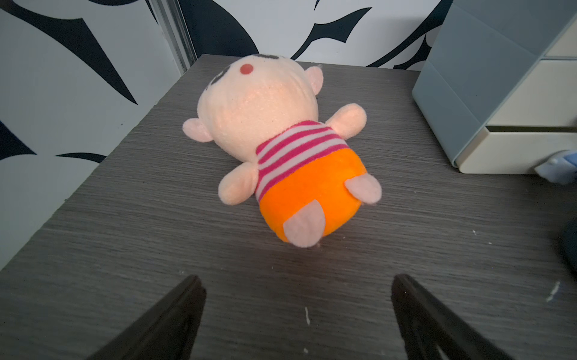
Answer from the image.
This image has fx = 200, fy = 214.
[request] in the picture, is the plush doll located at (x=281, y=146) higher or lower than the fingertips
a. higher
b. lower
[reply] a. higher
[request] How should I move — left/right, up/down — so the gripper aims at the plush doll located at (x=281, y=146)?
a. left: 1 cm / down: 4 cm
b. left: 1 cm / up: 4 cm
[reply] b. left: 1 cm / up: 4 cm
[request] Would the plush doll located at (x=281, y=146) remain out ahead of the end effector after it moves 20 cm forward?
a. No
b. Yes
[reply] a. No
